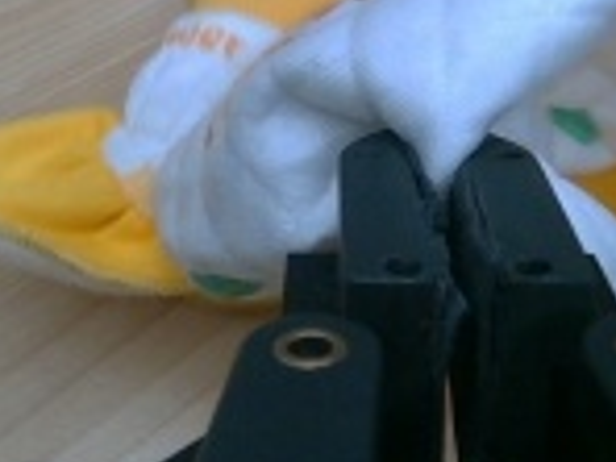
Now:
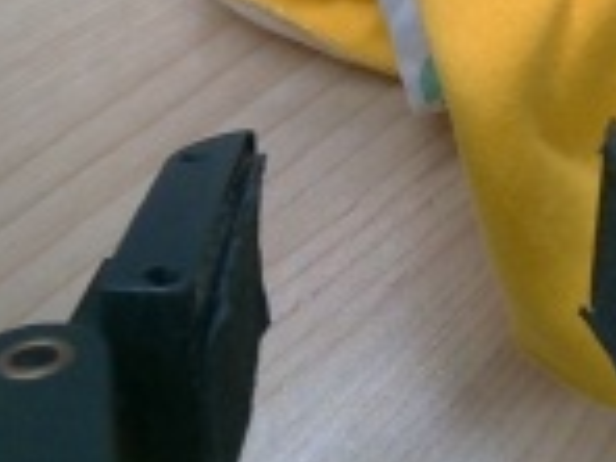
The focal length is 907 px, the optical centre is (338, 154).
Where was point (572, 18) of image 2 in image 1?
moved
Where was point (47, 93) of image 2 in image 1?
out of view
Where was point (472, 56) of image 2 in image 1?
moved
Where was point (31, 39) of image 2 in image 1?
out of view
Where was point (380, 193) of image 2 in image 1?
out of view
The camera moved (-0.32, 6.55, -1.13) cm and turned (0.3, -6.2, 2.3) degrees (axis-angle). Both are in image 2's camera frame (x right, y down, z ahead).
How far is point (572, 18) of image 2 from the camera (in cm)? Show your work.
In image 1: it moved, so can't triangulate
Estimated depth ≈ 12.6 cm
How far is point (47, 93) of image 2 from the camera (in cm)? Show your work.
In image 1: out of view, so can't triangulate
Estimated depth ≈ 20.5 cm
